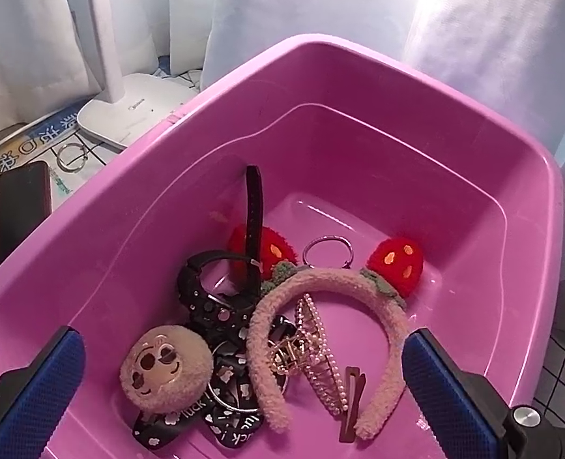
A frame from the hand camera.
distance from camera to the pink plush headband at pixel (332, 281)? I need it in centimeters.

36.5

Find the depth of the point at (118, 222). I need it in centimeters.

22.5

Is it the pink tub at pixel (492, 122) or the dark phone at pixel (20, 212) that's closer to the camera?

pink tub

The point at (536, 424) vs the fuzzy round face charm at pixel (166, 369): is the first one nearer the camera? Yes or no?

Yes.

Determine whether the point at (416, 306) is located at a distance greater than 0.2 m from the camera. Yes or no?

Yes.

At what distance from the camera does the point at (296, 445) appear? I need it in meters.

0.302

